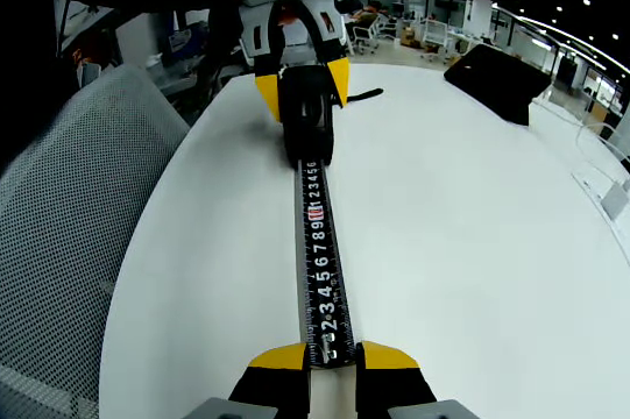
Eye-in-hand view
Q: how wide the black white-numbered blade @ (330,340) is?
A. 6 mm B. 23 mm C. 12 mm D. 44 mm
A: B
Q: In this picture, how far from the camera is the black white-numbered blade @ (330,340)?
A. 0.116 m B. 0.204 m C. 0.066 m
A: A
